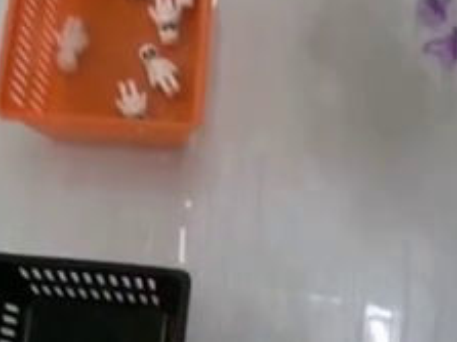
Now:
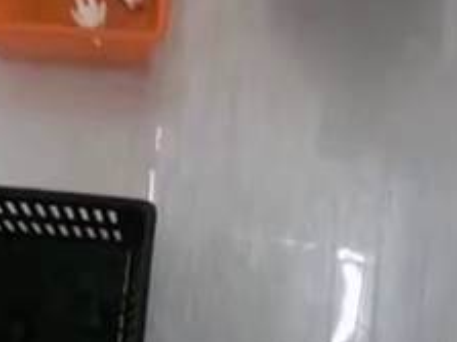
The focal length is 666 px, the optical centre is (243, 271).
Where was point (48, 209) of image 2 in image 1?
[94, 277]
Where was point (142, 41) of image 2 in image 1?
[179, 130]
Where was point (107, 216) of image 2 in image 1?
[147, 283]
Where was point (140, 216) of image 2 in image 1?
[176, 283]
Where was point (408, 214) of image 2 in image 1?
[423, 279]
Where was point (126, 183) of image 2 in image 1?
[163, 254]
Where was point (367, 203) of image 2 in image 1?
[385, 270]
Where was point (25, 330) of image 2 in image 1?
out of view
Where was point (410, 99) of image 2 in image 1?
[423, 174]
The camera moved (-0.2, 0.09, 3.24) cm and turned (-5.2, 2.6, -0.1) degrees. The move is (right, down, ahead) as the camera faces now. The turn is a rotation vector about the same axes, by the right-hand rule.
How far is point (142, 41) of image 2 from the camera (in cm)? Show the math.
In image 1: (179, 130)
Lens distortion: small
Without the rotation = (179, 130) rotated by (5.2, -2.6, 0.1) degrees = (147, 64)
Parallax in y = 64 - 41 = 23 px
Pixels from centre = 64 - 271 = -207 px
Depth = (focal length * move down - pixels from centre * move ahead) / parallax = (666 * 0.09 - (-207) * 3.24) / 23 = (59.94 - (-670.68)) / 23 = 730.62 / 23 = 31.8 cm
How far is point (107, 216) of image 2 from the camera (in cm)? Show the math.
In image 1: (147, 283)
Lens distortion: small
Without the rotation = (147, 283) rotated by (5.2, -2.6, 0.1) degrees = (116, 222)
Parallax in x = 116 - 107 = 9 px, too small to triangulate
Depth ≈ 31.5 cm
